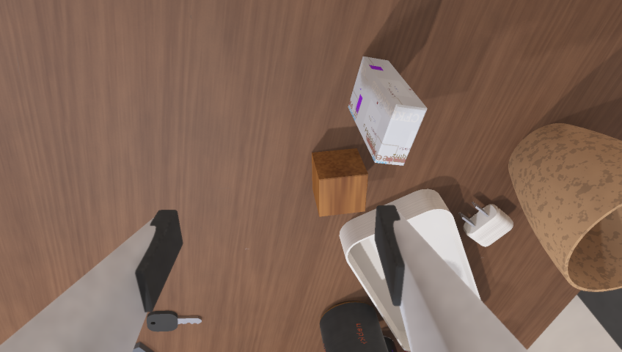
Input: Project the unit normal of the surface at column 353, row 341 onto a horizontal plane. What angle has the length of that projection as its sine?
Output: 90°
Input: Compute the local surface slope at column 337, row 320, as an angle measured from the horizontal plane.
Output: 90°
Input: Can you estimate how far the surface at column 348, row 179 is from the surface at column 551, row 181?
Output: 5 inches
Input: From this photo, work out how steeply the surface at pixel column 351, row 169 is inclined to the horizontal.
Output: 90°
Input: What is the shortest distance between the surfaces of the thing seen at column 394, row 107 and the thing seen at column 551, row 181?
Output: 4 inches
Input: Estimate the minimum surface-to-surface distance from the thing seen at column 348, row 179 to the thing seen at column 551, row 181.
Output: 4 inches
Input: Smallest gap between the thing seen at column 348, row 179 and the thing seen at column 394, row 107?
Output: 1 inch
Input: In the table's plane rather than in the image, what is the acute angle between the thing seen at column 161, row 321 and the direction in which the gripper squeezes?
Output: 10°
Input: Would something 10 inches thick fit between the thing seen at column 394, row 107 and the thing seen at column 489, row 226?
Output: No
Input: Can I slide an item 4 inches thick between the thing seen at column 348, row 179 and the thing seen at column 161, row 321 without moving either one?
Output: Yes
